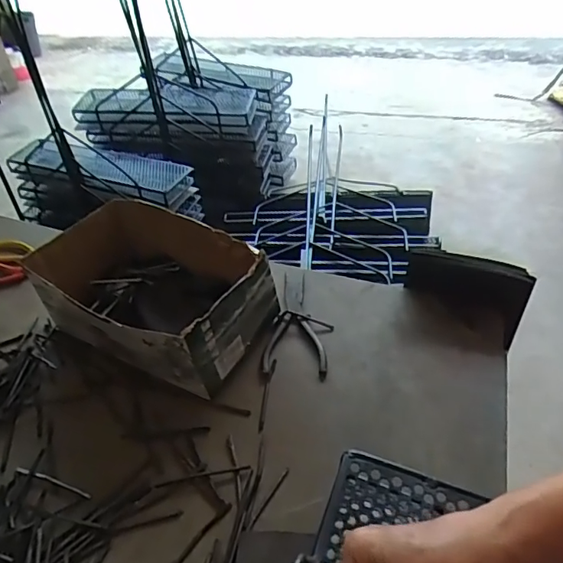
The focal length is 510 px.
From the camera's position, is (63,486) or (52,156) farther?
(52,156)

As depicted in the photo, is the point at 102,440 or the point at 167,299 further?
the point at 167,299

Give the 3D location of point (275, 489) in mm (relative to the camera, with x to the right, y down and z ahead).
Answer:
(-6, 208, 511)

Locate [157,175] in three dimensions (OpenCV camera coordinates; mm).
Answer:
(-403, -346, 1665)

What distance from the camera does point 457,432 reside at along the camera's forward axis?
537mm

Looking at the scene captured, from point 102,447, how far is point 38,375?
0.17 m

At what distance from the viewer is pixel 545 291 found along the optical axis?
1.48 m

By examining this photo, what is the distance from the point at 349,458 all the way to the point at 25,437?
0.38 m

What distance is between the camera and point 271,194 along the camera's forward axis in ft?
5.93

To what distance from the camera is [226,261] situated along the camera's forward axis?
26.56 inches

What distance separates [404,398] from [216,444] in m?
0.21

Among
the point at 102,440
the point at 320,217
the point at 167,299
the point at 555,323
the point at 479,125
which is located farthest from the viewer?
the point at 479,125

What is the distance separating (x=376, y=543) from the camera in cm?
29.8

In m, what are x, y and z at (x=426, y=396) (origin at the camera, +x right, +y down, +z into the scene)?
(0.162, 0.129, 0.571)

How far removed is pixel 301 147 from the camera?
2.47 meters

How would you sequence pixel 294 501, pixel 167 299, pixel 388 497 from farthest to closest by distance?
pixel 167 299 > pixel 294 501 > pixel 388 497

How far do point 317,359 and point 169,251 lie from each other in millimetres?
274

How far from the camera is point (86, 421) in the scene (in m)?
0.59

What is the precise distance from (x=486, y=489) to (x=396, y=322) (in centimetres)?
23.7

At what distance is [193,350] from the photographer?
552mm

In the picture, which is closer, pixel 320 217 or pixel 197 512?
pixel 197 512

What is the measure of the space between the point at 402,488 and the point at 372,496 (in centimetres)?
2.5

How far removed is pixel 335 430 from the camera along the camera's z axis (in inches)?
21.67
